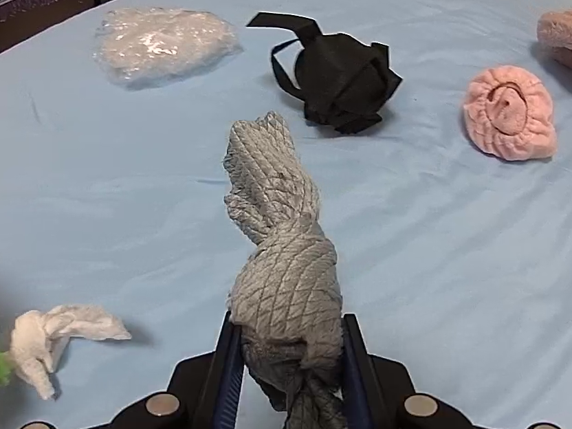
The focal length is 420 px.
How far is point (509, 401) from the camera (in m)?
0.224
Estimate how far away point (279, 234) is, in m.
0.125
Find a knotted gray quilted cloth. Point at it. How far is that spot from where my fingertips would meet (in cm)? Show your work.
Where the fingertips would meet: at (293, 336), depth: about 12.9 cm
Knotted gray quilted cloth: at (284, 301), depth: about 11.1 cm
Ahead = object depth - fingertip depth = 11.1 - 12.9 = -1.8 cm
Right of the fingertips: about -0.3 cm
Down from the fingertips: about -1.5 cm
Straight-line distance = sqrt(ahead^2 + right^2 + down^2) = sqrt((-1.8)^2 + (-0.3)^2 + (-1.5)^2) = 2.4 cm
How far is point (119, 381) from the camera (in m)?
0.244
